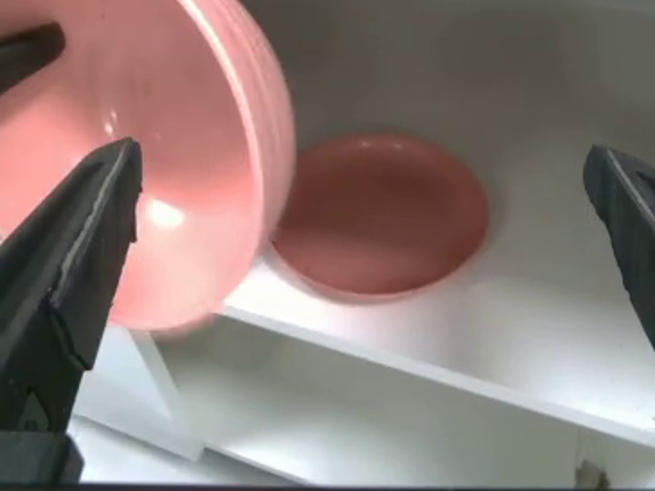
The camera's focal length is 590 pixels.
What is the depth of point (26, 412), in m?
0.077
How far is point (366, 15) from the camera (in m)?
0.686
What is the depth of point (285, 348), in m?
0.696
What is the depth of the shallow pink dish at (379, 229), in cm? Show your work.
True size ≈ 12.9 cm
Edges: (379, 133), (379, 303)
Size in pixels = 303 - 133 = 170 px
Distance = focal length · true size / size in pixels = 590 · 12.9 / 170 = 44.8 cm
